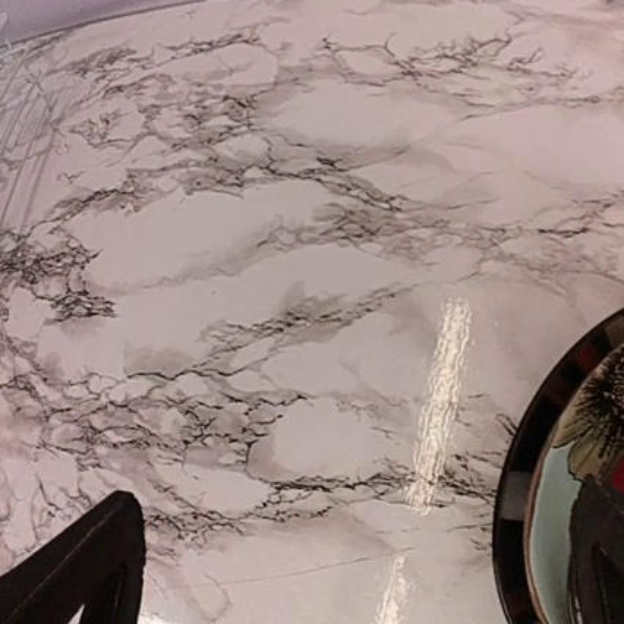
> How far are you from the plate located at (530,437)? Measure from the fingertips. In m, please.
Approx. 0.143 m.
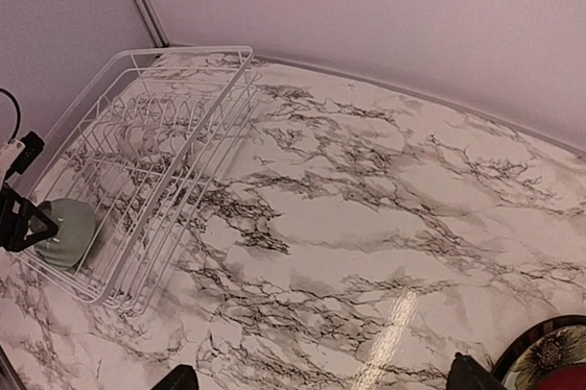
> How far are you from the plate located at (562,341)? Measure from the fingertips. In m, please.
Approx. 0.336 m.
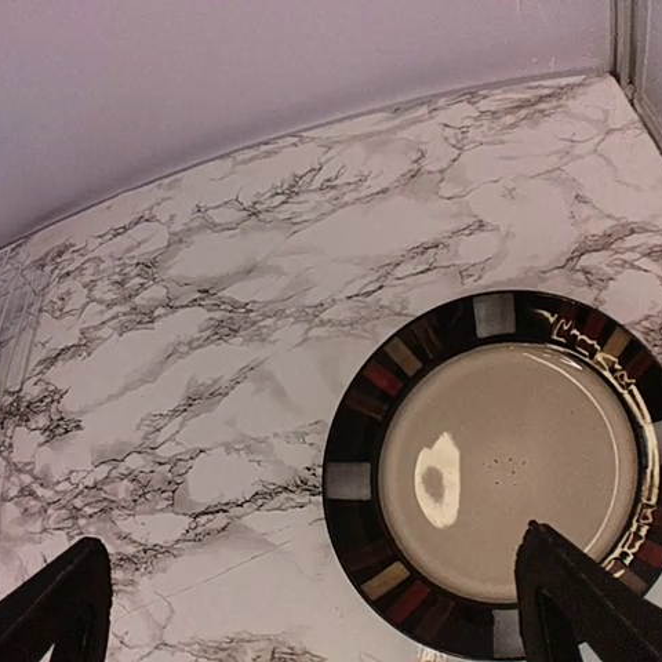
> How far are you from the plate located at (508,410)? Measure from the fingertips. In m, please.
Approx. 0.216 m.
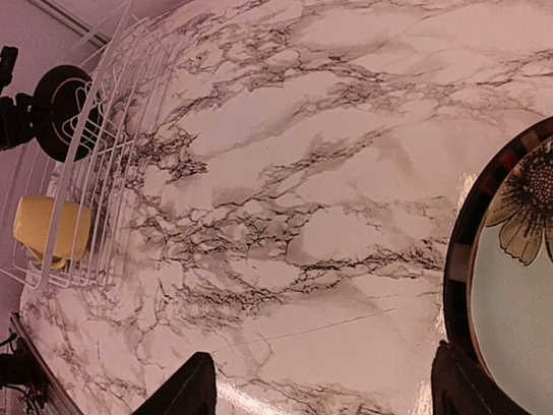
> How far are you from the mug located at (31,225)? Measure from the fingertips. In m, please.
Approx. 0.436 m.
